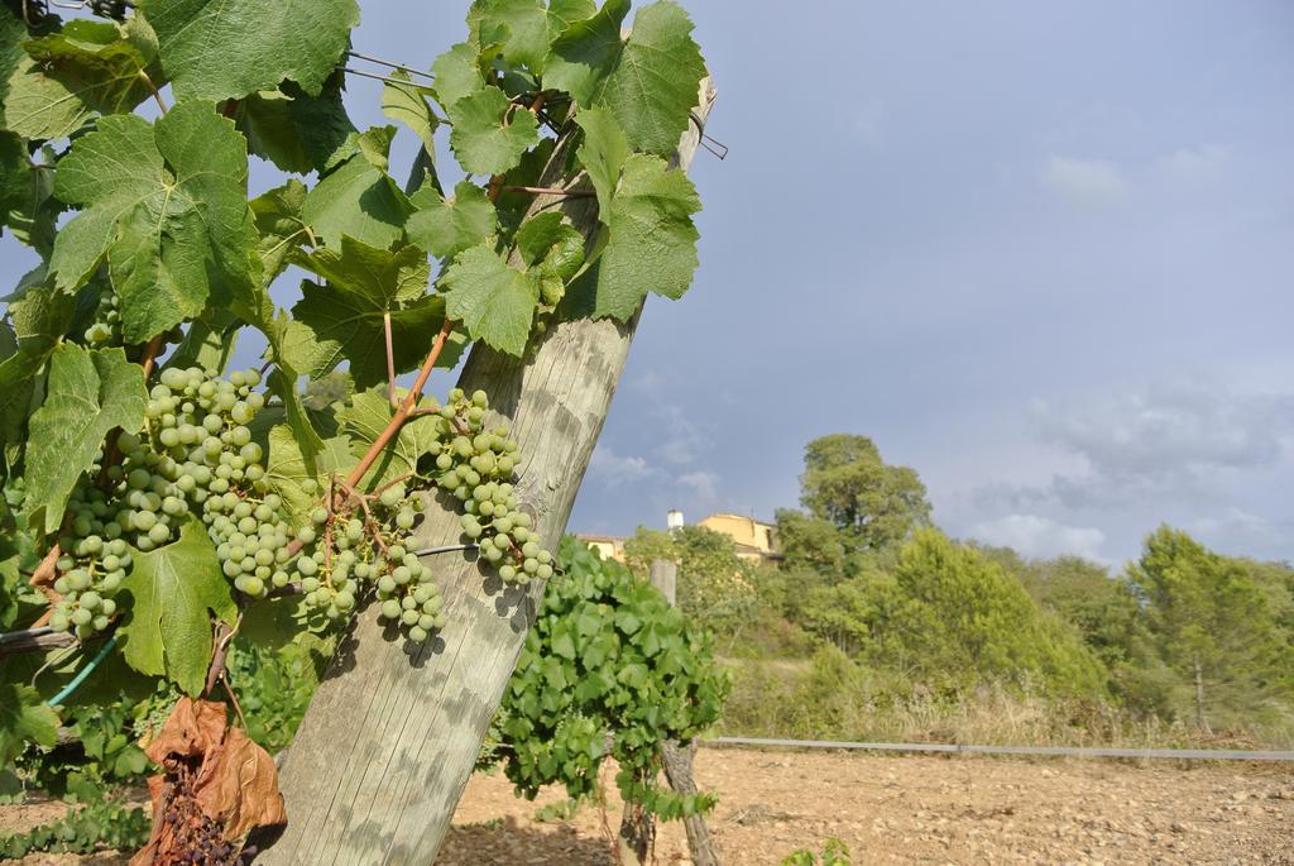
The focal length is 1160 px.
Input: What's the wooden vineyard post at (x=450, y=682)'s width? Tell me briefly.
Output: Something like 3.9 in.
Input: Width across the vine stem at (x=402, y=407), please. Tell me briefly.
Output: 0.3 in, roughly.
Input: Let me know whether the grape leaf at (x=157, y=214) exceeds 3 in in width. Return a boolean.
Output: True
Input: what depth is the grape leaf at (x=157, y=214) at
Tell me briefly.
Output: Depth: 26.8 in.
Input: Please report the distance between the lens and the wooden vineyard post at (x=450, y=682). Tell me briefly.
Output: Somewhere near 28.2 in.
Input: If I drew a straight line from the wooden vineyard post at (x=450, y=682) to the vine stem at (x=402, y=407), how long would it be? Tell me briefly.
Output: About 6.8 in apart.
